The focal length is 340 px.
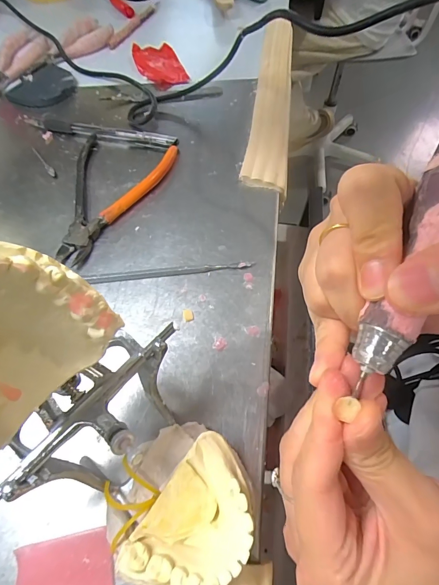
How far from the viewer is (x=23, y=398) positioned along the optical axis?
0.116m

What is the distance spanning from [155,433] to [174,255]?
0.135 m

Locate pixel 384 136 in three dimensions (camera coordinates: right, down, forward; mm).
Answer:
(807, -764, 1689)

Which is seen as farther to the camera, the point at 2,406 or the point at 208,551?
the point at 208,551

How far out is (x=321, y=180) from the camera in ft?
4.211

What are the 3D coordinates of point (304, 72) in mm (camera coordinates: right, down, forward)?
(235, -608, 955)

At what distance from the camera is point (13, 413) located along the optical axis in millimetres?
113

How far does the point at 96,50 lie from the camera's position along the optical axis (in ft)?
1.359

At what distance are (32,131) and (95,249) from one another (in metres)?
0.169

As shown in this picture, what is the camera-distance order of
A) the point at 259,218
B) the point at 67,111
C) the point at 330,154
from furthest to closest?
the point at 330,154, the point at 67,111, the point at 259,218

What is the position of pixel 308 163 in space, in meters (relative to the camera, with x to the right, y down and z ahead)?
(0.390, -0.565, 1.506)

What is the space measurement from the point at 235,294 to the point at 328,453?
5.90 inches

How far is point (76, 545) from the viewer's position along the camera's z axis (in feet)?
0.599

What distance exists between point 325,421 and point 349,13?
1.123 meters

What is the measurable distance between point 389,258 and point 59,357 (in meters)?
0.123

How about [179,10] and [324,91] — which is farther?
[324,91]

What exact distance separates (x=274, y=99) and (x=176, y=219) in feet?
0.617

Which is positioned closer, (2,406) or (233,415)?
(2,406)

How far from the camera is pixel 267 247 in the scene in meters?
0.288

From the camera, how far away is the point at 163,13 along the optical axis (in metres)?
0.463

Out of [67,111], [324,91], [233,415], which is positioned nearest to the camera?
[233,415]

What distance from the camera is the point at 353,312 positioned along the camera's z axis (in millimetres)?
140

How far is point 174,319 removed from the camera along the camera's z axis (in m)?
0.251
